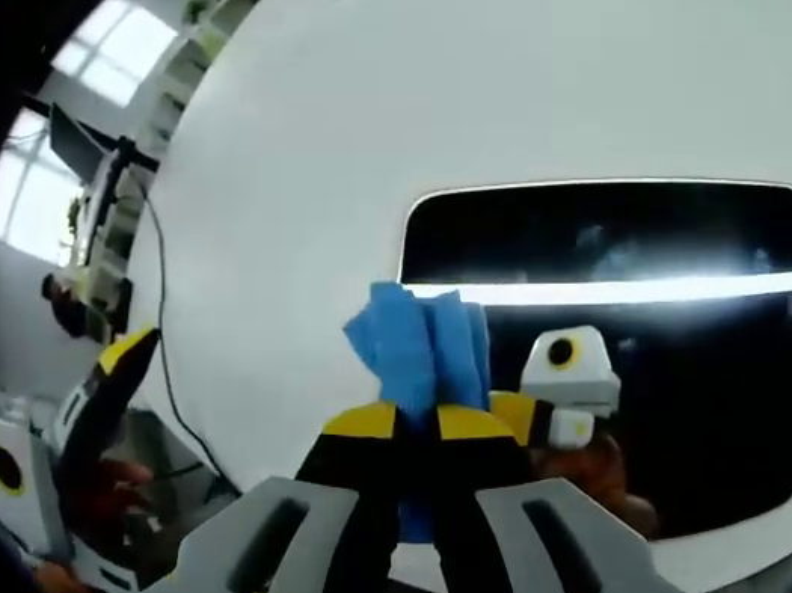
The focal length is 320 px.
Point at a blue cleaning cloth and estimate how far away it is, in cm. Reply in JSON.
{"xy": [424, 347], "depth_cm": 11.0}
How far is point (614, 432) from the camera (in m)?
0.091
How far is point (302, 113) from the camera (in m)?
0.258
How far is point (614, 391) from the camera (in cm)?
9.4
